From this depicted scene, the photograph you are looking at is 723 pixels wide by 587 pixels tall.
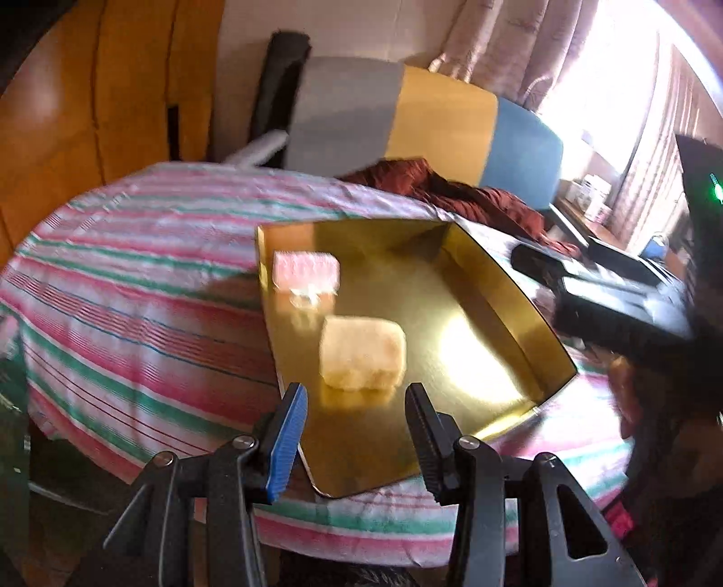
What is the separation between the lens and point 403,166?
0.610 metres

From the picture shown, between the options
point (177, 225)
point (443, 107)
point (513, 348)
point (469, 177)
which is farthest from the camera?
point (469, 177)

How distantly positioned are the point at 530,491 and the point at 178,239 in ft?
1.457

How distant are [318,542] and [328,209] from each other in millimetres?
443

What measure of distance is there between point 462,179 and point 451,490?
43.44 inches

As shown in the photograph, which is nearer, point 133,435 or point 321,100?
point 133,435

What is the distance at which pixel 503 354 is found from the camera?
0.288 metres

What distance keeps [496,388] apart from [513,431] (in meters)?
0.051

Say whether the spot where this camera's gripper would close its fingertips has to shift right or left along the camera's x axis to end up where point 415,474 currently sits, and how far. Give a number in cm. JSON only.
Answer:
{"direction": "right", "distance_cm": 3.6}

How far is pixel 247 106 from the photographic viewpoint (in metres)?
0.995

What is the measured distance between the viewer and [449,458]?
74mm

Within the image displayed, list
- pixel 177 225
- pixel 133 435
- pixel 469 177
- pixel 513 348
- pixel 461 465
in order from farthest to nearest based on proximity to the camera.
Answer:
1. pixel 469 177
2. pixel 177 225
3. pixel 513 348
4. pixel 133 435
5. pixel 461 465

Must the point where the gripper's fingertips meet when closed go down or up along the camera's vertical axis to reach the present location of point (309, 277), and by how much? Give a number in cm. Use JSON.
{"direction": "up", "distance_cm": 7.4}

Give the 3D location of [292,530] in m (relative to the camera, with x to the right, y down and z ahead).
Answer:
(-0.044, 0.152, 0.150)

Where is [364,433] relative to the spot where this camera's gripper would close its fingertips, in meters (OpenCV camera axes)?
(0.007, 0.060, 0.077)

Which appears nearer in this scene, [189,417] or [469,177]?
[189,417]

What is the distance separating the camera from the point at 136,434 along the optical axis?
162mm

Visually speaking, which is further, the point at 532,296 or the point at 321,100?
the point at 321,100

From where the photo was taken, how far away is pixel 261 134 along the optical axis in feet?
3.024

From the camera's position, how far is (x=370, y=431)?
0.687 ft

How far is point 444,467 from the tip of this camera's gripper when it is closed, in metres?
0.065

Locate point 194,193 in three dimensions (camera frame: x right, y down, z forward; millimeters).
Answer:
(-309, -234, 431)

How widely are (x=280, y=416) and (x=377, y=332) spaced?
0.142m

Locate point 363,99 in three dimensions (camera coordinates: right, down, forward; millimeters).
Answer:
(28, -786, 785)

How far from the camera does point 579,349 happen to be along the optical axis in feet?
1.079

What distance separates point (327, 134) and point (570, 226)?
1.037 m

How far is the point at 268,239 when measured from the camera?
0.981ft
